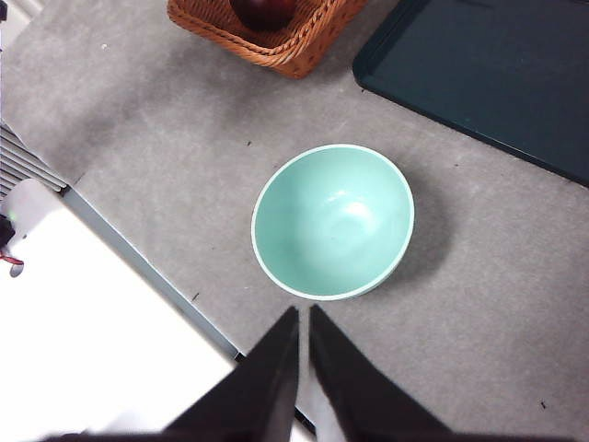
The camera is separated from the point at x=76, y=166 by 486 mm.
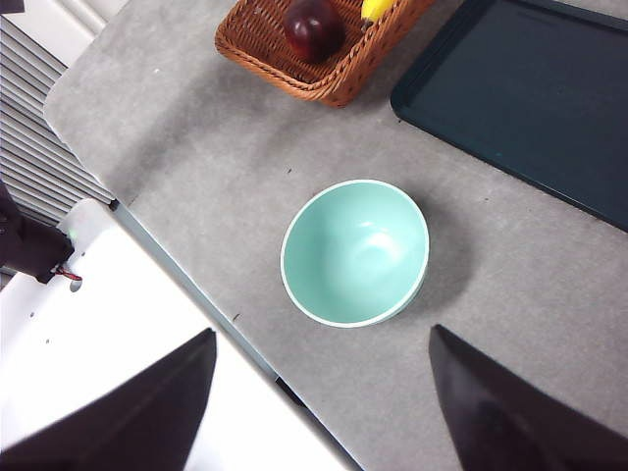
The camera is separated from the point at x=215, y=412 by 397 mm.
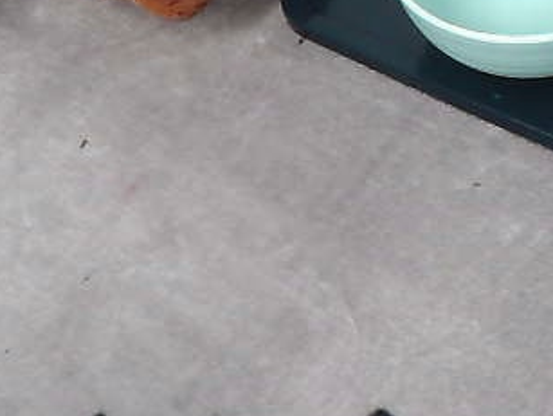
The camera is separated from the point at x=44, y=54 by 456 mm.
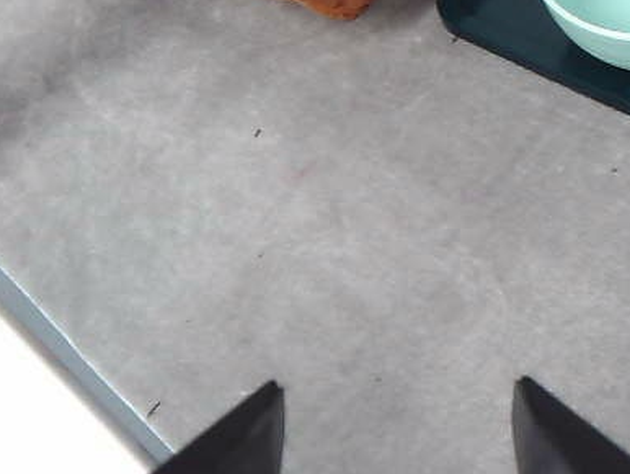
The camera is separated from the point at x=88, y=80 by 503 mm.
